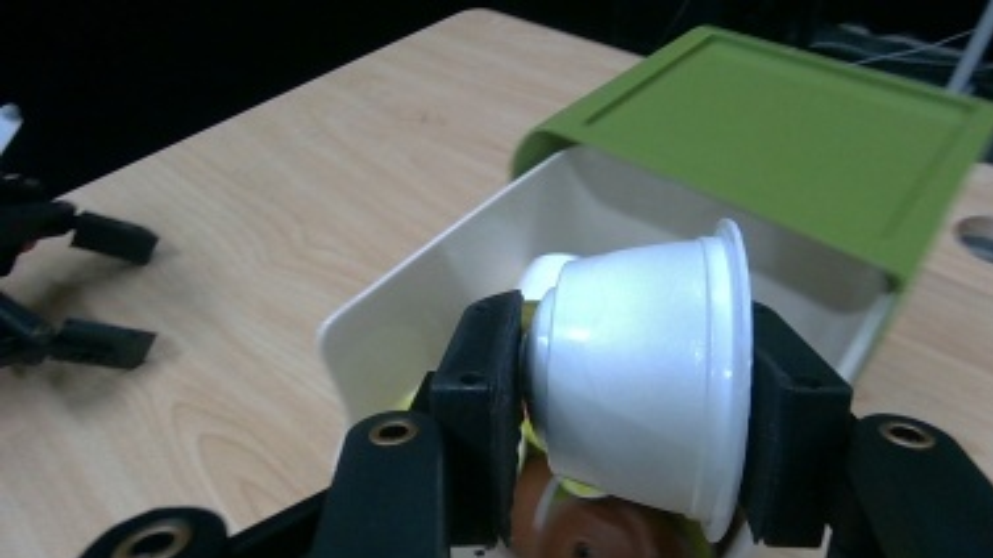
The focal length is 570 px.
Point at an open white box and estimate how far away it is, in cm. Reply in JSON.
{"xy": [396, 309], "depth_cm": 19.9}
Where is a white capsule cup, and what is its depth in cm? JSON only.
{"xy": [646, 382], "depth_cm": 8.1}
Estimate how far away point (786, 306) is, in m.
0.214
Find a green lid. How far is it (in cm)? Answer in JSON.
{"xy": [775, 130], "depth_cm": 22.1}
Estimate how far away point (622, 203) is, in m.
0.239
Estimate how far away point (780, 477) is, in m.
0.074
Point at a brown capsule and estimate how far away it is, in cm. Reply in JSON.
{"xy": [588, 554], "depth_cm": 15.7}
